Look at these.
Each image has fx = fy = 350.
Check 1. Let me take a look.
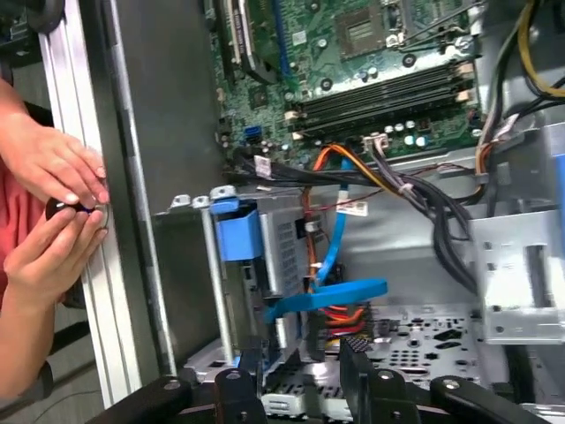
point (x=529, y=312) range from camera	159 mm
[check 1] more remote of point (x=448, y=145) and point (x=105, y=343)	point (x=105, y=343)
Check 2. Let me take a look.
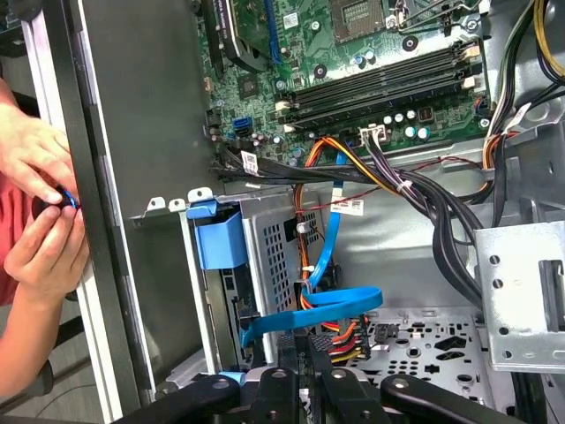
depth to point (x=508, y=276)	140 mm
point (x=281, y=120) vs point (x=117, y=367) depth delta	81 mm
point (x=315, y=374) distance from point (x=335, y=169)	170 mm
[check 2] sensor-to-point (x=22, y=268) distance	428 mm
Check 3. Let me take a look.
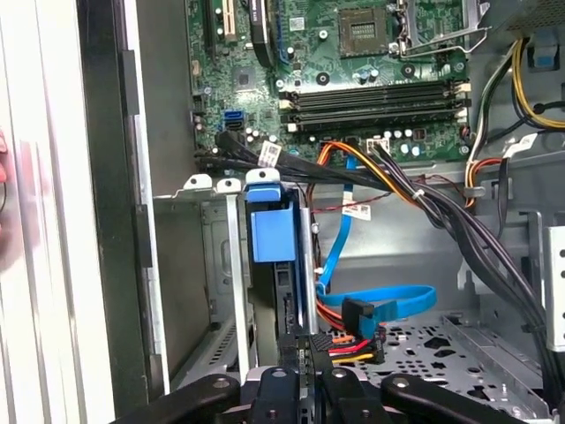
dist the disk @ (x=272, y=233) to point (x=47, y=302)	312 mm
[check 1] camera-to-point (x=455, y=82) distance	285 mm
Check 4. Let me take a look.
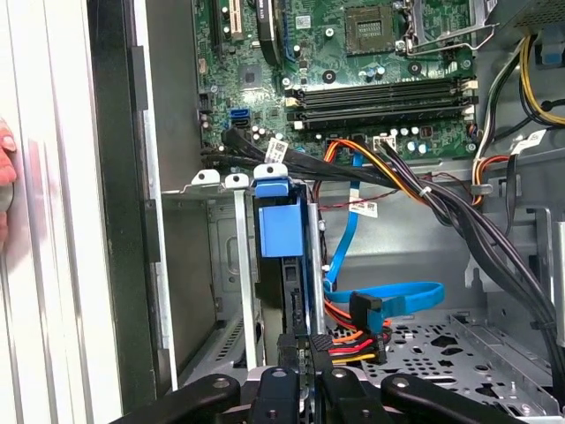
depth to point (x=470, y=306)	324 mm
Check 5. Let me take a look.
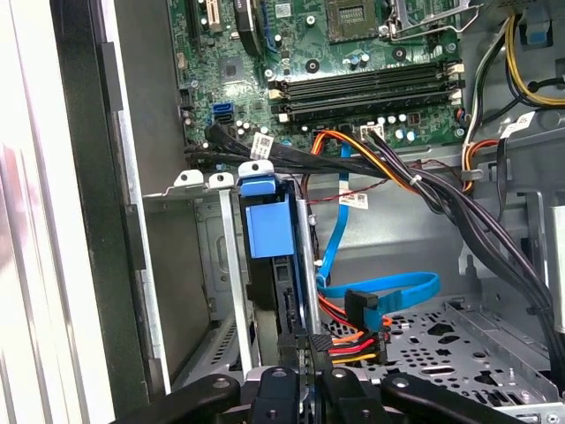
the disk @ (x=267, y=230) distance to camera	174 mm
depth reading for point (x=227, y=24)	304 mm
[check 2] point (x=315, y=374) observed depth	121 mm
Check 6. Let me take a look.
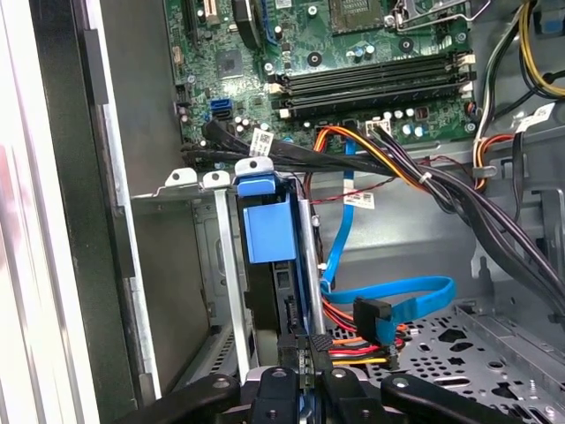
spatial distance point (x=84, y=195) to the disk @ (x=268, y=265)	85 mm
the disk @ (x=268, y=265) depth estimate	164 mm
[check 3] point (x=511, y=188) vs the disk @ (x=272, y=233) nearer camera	the disk @ (x=272, y=233)
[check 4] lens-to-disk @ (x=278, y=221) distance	180 mm
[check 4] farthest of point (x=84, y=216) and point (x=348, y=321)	point (x=84, y=216)
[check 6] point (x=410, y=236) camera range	310 mm
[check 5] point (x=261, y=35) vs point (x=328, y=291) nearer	point (x=328, y=291)
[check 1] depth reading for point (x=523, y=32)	254 mm
